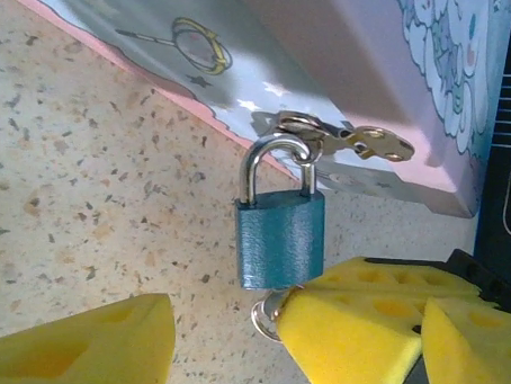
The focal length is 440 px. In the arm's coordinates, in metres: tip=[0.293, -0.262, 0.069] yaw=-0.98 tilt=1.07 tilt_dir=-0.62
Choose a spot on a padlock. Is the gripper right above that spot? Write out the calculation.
Padlock: pixel (280, 224)
Going straight down, the gripper lands at: (120, 261)
Offset right in the image ≈ 0.020 m
Offset up in the image ≈ 0.013 m
Image right, in the arm's axes = (cos(yaw), sin(yaw)) = (cos(-0.98), sin(-0.98)) = (0.557, -0.830)
Image up, in the arm's axes = (-sin(yaw), cos(yaw)) = (0.830, 0.557)
Move = offset right × image right + offset up × image up = 0.020 × (0.557, -0.830) + 0.013 × (0.830, 0.557) = (0.022, -0.009) m
New position = tip + move = (0.293, -0.262) + (0.022, -0.009) = (0.315, -0.271) m
Distance to move = √(0.022² + (-0.009)²) = 0.024 m
Lined up (within 0.02 m)? 0.024 ≥ 0.02, so no
